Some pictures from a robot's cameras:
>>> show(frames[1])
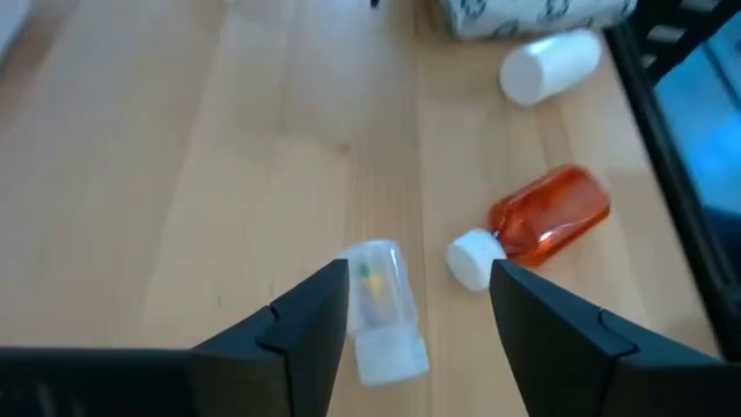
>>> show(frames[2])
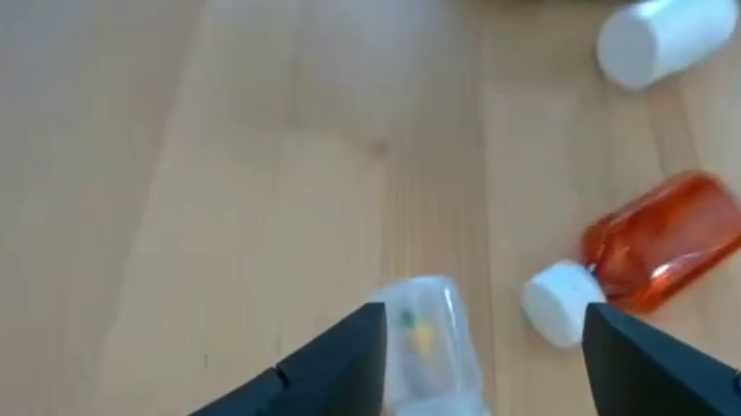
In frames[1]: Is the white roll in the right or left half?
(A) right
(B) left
(A) right
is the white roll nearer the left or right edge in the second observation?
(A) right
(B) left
(A) right
